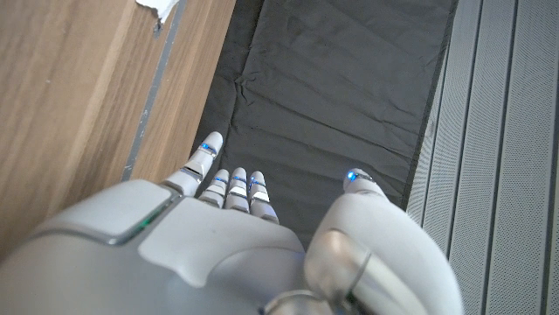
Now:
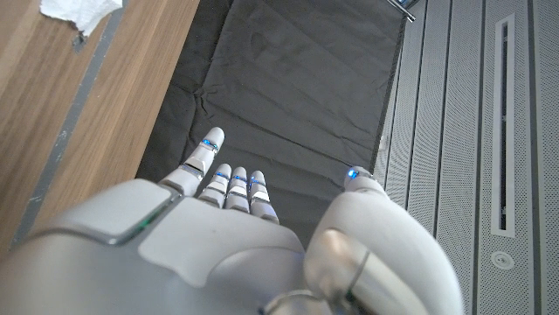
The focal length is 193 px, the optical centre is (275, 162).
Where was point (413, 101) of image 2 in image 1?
[467, 79]
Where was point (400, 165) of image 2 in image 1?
[449, 150]
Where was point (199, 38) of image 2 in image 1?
[238, 28]
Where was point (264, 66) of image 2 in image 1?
[300, 50]
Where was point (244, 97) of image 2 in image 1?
[281, 83]
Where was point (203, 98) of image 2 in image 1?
[243, 86]
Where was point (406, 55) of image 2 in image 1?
[459, 27]
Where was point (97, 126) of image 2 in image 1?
[166, 108]
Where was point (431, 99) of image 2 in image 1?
[492, 75]
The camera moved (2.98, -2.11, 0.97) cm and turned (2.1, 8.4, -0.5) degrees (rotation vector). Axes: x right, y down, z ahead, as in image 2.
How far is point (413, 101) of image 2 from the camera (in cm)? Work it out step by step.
In image 1: (467, 79)
Lens distortion: small, but non-square pixels can throw off triangulation
Depth by eye: about 149.4 cm
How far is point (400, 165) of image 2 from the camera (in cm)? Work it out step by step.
In image 1: (449, 150)
Lens distortion: small
With the camera's turn undone = (449, 150) rotated by (-2.1, -8.4, 0.5) degrees = (403, 159)
Shift in y = 159 - 165 = -6 px, too small to triangulate
Depth by eye: about 147.2 cm
